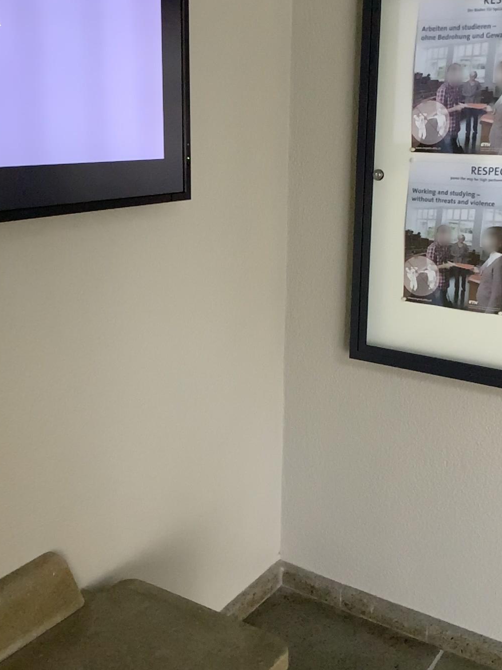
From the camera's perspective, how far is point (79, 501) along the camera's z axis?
1.95m

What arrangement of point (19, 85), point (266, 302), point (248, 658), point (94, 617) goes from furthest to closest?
point (266, 302) > point (94, 617) > point (248, 658) > point (19, 85)

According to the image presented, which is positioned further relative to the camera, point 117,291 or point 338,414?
point 338,414

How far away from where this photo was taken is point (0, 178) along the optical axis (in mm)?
1494

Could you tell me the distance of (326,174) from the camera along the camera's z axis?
93.6 inches

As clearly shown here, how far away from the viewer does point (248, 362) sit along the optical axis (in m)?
2.48

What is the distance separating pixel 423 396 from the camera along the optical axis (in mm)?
2361

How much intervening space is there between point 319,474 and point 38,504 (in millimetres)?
1076

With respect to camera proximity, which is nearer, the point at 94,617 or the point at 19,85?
the point at 19,85

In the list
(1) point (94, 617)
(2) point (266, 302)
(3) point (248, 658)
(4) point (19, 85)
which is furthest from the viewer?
(2) point (266, 302)

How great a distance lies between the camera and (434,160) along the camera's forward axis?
2.18 metres

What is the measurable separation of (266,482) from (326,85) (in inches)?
50.6

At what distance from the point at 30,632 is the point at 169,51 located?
1346 mm

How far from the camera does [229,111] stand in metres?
2.18

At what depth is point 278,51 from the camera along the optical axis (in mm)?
2304

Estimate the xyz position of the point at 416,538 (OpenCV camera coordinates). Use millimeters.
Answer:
(514, 630, 2489)

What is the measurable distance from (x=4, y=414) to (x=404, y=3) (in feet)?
4.82

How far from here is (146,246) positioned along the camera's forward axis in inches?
78.4

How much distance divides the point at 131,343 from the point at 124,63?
682 mm

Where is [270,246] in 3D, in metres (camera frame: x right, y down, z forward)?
(0.06, -0.27, 2.46)

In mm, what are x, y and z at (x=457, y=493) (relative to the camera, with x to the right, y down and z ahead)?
(615, 471, 2373)

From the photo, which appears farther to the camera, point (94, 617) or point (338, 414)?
point (338, 414)

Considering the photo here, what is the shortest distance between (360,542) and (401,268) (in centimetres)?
92
